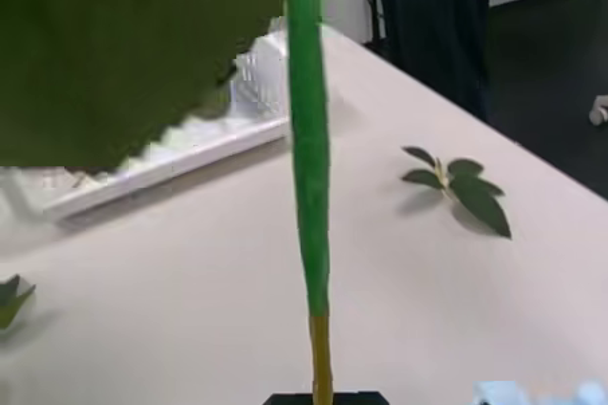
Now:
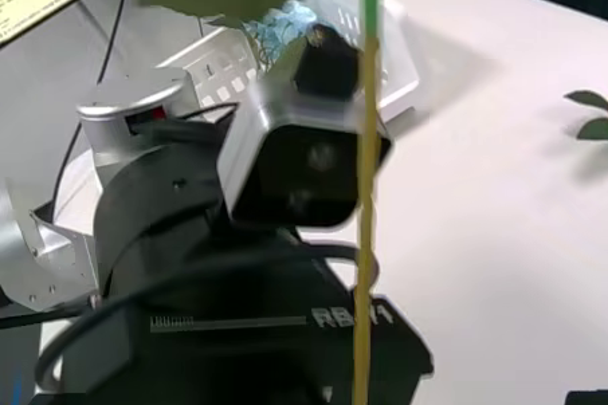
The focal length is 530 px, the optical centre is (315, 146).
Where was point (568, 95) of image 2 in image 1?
[404, 148]
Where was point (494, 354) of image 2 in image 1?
[304, 331]
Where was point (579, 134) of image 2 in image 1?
[404, 177]
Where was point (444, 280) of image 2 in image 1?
[279, 274]
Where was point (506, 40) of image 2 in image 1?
[373, 101]
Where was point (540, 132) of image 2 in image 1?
[380, 174]
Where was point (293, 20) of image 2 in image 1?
hidden
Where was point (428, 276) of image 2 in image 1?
[266, 269]
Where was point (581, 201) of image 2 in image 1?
[397, 228]
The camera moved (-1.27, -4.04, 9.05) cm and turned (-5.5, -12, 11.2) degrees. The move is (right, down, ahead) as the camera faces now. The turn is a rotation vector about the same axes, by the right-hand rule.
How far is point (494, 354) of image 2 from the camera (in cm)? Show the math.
Same point in image 1: (304, 331)
Lens distortion: small
With the camera's turn undone = (304, 331) rotated by (5.5, 12, -11.2) degrees = (446, 267)
Parallax in y = 267 - 354 = -87 px
Pixels from centre = 267 - 146 = 121 px
Depth = (focal length * move down - pixels from centre * move ahead) / parallax = (530 * (-4.04) - 121 * 9.05) / (-87) = (-2141.2 - 1095.05) / (-87) = -3236.25 / (-87) = 37.2 cm
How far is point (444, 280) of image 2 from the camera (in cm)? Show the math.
Same point in image 1: (279, 274)
Lens distortion: small
With the camera's turn undone = (279, 274) rotated by (5.5, 12, -11.2) degrees = (410, 216)
Parallax in y = 216 - 280 = -64 px
Pixels from centre = 216 - 146 = 70 px
Depth = (focal length * move down - pixels from centre * move ahead) / parallax = (530 * (-4.04) - 70 * 9.05) / (-64) = (-2141.2 - 633.5) / (-64) = -2774.7 / (-64) = 43.4 cm
